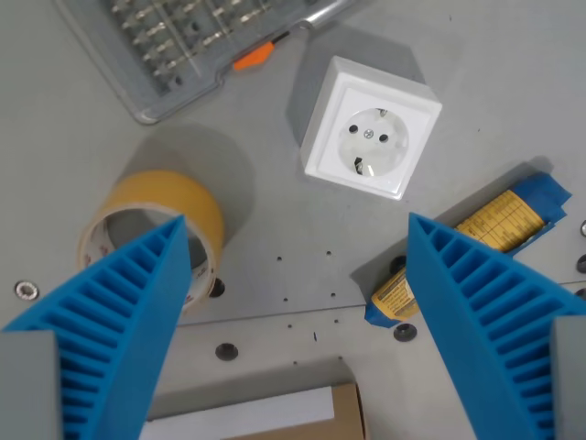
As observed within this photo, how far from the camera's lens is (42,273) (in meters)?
0.402

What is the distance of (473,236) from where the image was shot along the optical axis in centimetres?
36.9

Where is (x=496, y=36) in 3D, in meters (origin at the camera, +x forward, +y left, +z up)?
(0.334, -0.120, 0.113)

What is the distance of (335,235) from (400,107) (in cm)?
11.9

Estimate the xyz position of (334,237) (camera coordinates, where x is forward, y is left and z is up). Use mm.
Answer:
(394, -28, -9)

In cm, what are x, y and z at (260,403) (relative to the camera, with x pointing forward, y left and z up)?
(45.2, 2.9, -14.5)

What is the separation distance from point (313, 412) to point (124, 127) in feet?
0.826

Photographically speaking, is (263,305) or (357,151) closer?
(357,151)

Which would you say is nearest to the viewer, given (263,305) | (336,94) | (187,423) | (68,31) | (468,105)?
(336,94)

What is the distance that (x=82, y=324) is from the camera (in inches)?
4.01

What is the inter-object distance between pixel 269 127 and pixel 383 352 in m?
0.204

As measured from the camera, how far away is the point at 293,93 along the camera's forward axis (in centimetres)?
34.7

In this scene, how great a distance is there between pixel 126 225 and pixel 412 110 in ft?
0.689

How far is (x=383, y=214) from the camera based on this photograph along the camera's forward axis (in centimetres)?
38.7

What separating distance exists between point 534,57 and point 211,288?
244mm

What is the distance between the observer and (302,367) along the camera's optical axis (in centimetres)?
44.7

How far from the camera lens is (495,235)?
0.363 metres

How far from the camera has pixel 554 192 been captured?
35.8 centimetres

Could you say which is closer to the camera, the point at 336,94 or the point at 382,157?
the point at 336,94

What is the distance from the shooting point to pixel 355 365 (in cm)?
44.7

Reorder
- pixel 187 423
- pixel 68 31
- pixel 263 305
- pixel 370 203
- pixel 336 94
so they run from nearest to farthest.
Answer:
pixel 336 94
pixel 68 31
pixel 370 203
pixel 263 305
pixel 187 423

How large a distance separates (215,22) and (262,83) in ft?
0.155

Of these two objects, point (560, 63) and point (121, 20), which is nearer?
point (121, 20)
